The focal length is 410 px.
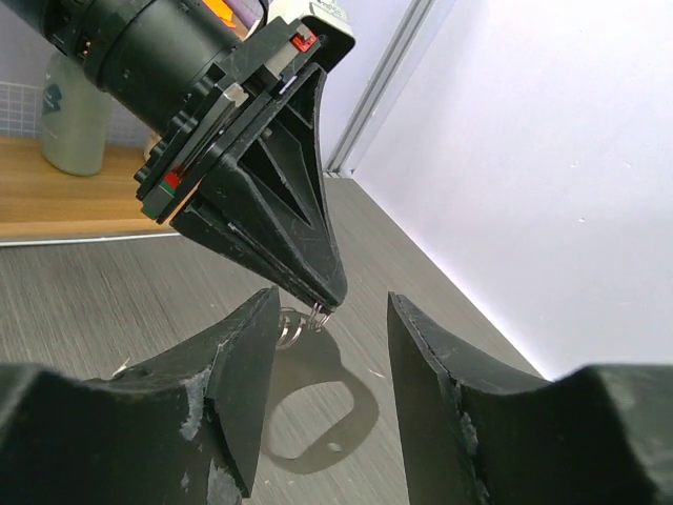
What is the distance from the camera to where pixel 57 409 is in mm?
39

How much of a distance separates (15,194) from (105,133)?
0.12m

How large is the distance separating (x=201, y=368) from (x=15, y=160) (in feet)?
1.84

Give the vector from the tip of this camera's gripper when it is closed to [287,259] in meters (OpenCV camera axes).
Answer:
(-0.018, -0.015, 0.021)

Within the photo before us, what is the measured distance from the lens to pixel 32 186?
1.542ft

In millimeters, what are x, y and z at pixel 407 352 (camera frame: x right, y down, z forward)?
(18, 26, 108)

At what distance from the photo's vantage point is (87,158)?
50.8cm

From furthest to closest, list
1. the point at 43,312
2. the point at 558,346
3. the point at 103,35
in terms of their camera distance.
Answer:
the point at 558,346 > the point at 43,312 > the point at 103,35

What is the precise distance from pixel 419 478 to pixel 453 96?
0.80 m

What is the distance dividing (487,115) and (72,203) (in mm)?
668

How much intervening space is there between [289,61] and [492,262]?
67.0cm

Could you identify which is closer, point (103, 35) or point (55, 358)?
point (103, 35)

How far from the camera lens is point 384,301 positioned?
2.140ft

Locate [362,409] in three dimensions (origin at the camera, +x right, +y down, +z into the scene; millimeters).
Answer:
(27, 179, 465)

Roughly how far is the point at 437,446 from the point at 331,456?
0.37 m

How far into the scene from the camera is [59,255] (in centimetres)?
43.2

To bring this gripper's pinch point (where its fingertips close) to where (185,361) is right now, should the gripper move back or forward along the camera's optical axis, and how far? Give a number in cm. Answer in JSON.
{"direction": "back", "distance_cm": 6.7}

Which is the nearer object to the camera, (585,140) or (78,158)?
(78,158)

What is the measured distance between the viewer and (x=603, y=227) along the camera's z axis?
63.6 centimetres

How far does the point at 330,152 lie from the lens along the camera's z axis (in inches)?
38.00

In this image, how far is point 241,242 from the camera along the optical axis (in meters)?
0.17

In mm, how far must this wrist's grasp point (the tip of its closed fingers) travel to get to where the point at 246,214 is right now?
47

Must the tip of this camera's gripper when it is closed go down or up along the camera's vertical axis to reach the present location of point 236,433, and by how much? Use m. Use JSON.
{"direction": "down", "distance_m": 0.023}

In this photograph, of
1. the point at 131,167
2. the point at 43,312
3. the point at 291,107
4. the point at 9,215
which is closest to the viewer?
the point at 291,107

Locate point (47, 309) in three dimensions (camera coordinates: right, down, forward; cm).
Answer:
(-27.3, 5.4, 38.3)

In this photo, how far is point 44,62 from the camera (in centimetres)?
47.7

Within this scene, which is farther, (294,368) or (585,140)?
(585,140)
